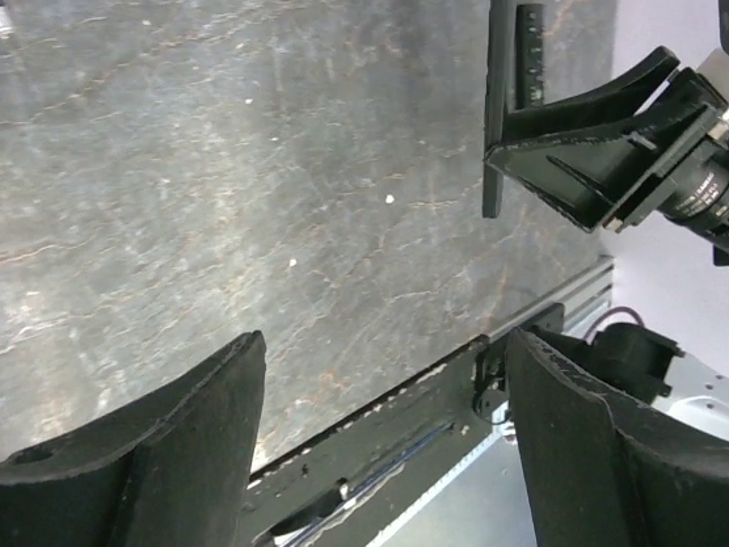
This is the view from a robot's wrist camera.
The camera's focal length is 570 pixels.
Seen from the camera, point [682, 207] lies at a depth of 336 mm.
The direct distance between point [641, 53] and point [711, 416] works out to 493 mm.
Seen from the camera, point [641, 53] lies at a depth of 726 mm.
